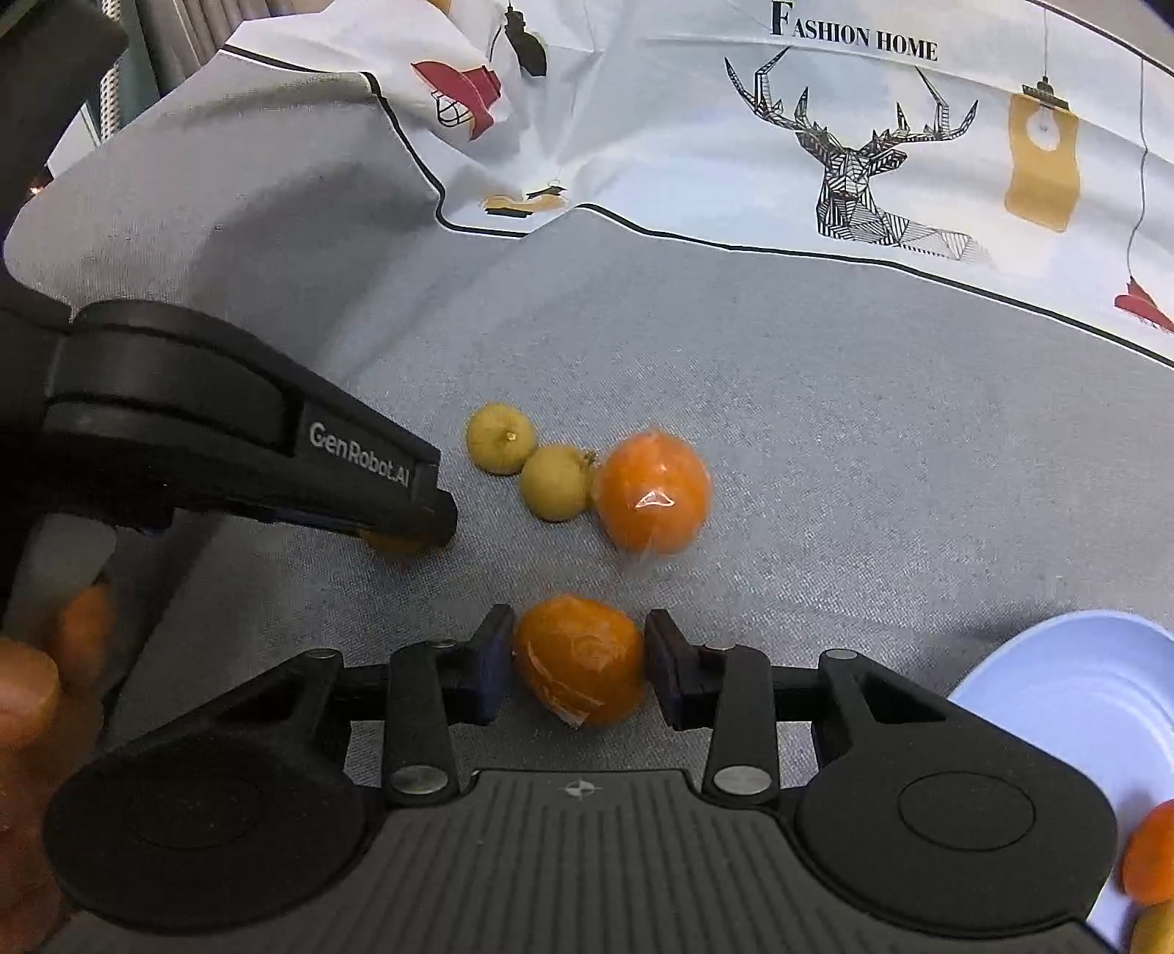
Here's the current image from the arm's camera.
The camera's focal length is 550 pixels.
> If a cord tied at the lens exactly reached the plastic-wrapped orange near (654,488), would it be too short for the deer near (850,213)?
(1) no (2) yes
(2)
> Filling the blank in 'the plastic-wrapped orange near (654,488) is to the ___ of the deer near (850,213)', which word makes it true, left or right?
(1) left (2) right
(1)
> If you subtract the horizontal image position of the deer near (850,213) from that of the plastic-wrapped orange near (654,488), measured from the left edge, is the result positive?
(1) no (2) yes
(1)
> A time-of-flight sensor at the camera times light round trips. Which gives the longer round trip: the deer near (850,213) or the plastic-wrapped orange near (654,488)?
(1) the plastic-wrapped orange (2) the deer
(2)
